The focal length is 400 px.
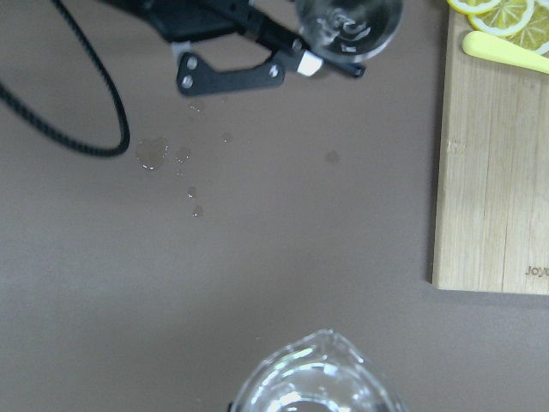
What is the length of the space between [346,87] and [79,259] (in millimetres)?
349

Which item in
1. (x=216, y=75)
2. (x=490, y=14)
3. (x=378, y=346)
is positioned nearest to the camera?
(x=216, y=75)

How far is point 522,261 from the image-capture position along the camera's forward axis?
1.289 feet

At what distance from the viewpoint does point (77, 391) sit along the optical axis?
45.8 cm

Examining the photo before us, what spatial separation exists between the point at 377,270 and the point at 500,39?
0.828 feet

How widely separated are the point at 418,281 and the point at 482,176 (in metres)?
0.125

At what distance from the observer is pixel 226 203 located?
1.414 feet

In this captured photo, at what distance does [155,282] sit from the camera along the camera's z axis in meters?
0.443

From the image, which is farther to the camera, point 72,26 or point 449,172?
point 72,26

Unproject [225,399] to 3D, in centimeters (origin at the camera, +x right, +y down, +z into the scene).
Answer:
(-5.6, 21.8, 44.5)

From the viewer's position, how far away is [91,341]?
0.452 metres

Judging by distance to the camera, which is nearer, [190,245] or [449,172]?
[449,172]

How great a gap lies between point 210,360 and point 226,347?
0.024 m

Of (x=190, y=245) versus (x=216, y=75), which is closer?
(x=216, y=75)

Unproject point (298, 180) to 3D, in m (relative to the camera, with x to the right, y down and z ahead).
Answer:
(0.025, -0.026, 0.423)

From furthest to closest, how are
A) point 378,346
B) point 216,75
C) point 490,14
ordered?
point 378,346 > point 490,14 > point 216,75

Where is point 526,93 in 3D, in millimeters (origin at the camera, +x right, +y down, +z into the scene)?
(243, -107, 383)

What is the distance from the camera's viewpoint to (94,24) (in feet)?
1.409

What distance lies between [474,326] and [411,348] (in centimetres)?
7.0

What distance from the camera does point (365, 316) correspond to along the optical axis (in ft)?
1.400

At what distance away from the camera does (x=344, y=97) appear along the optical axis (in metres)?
0.414

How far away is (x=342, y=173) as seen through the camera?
16.49 inches

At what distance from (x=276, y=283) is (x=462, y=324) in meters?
0.201
